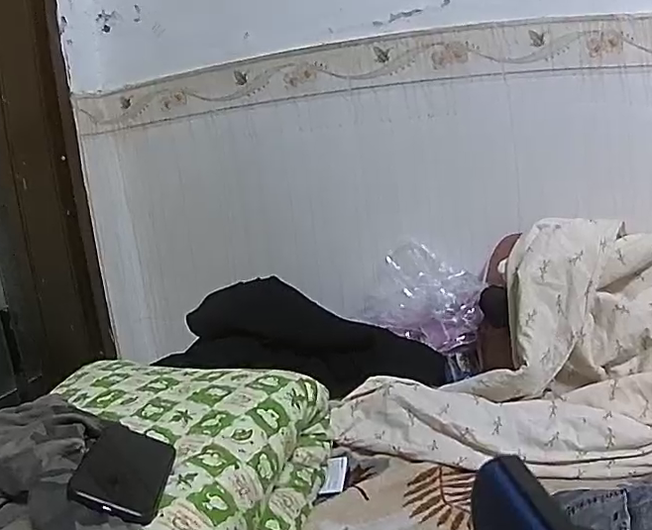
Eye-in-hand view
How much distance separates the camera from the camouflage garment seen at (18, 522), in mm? 391 millimeters
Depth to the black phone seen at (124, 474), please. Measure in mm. 462 millimeters
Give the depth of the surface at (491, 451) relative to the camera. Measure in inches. 27.6 inches
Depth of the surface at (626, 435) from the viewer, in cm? 66.6 centimeters
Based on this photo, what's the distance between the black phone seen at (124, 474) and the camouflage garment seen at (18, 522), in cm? 10.0 centimeters
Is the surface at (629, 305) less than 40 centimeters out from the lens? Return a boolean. False
